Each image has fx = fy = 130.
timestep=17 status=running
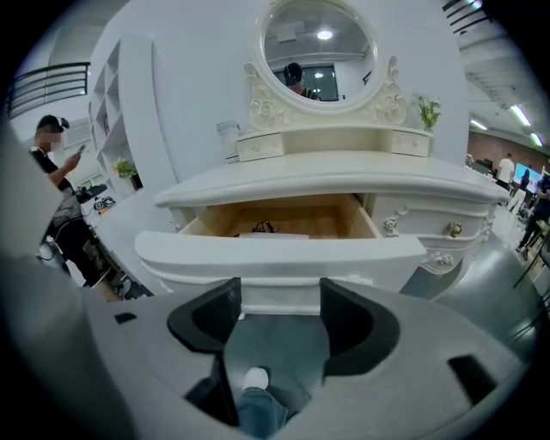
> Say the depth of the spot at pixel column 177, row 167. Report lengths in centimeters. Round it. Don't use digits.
seventy-two centimetres
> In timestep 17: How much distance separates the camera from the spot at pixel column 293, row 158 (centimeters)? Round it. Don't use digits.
thirty-five centimetres
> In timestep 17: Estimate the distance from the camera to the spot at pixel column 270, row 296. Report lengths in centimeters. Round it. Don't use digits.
ten centimetres
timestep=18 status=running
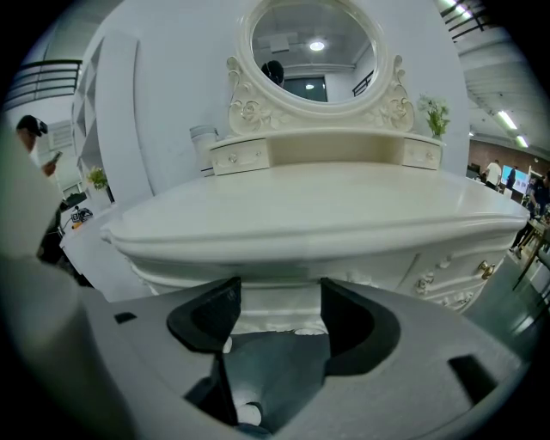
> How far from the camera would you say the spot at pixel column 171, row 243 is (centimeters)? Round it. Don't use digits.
eight centimetres
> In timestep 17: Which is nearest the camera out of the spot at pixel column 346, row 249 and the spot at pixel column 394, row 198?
the spot at pixel column 346, row 249
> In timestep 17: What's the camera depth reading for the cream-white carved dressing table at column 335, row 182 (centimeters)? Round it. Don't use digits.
sixteen centimetres
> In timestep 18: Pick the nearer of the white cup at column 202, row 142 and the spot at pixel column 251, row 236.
the spot at pixel column 251, row 236
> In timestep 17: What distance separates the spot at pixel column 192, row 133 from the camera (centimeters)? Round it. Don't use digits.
fifty-nine centimetres
